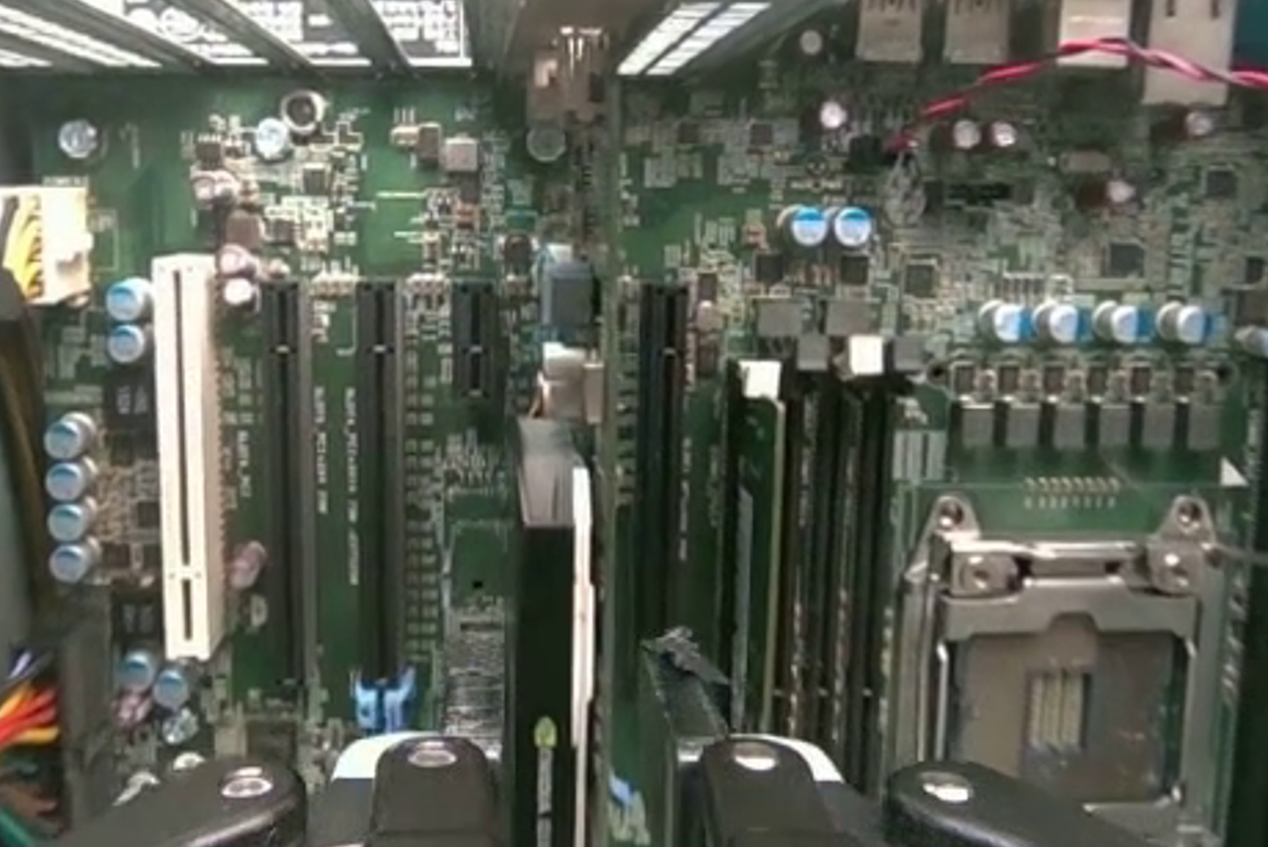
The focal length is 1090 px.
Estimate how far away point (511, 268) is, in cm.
23.7
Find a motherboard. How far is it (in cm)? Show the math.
Position in the image: (902, 390)
Edges: (54, 540), (1261, 429)
Size in pixels = √((1261 − 54)² + (540 − 429)²) = 1212 px
Actual size ≈ 27.1 cm
Distance = focal length × actual size / size in pixels = 1090 × 27.1 / 1212 = 24.4 cm
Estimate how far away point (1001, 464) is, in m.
0.245
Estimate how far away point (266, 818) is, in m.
0.093
